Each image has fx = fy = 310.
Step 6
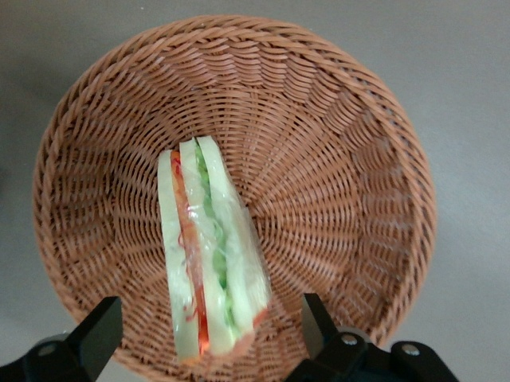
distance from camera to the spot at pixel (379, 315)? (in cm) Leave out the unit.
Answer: 23.5
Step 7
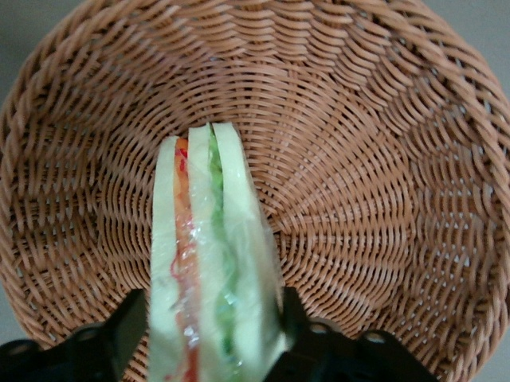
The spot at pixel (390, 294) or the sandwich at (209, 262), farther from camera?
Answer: spot at pixel (390, 294)
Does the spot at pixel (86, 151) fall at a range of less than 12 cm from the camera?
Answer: Nope
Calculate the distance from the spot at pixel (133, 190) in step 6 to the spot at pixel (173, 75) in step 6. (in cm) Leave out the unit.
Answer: 10.3
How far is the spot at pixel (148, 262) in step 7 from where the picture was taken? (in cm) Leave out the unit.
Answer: 21.7
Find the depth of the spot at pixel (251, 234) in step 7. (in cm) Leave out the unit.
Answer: 15.0
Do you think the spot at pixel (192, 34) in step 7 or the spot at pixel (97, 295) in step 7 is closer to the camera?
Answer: spot at pixel (192, 34) in step 7
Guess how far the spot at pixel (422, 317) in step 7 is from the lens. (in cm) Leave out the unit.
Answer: 19.3
